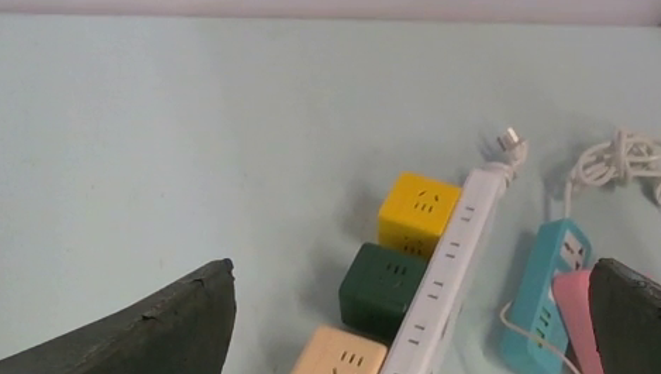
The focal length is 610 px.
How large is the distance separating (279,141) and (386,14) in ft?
0.846

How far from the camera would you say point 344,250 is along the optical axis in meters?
0.561

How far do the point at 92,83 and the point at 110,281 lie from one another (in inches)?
8.10

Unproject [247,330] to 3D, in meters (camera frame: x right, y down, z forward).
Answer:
(-0.065, 0.116, 0.500)

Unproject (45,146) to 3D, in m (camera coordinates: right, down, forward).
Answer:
(-0.240, -0.035, 0.557)

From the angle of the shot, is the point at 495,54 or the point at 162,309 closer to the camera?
the point at 162,309

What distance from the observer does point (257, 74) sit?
2.162 ft

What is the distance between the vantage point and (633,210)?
673 millimetres

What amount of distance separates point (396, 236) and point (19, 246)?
0.979 ft

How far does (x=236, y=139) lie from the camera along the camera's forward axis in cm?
60.6

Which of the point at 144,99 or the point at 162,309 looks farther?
the point at 144,99

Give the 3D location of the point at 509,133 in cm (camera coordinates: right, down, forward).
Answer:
(20.0, -6.0, 65.5)

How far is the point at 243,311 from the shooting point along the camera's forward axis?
509mm

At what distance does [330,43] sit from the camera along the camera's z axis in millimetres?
713

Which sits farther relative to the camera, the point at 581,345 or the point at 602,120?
the point at 602,120

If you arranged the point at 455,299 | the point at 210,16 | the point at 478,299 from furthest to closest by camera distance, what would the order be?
the point at 210,16, the point at 478,299, the point at 455,299

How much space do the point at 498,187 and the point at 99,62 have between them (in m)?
0.400

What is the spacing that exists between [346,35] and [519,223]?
30.0cm

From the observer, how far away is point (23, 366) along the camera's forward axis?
9.0 cm

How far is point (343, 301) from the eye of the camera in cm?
48.6

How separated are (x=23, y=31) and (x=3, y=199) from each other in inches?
7.47

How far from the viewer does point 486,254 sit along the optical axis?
59.4 cm

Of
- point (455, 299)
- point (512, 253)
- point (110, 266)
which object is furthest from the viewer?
point (512, 253)
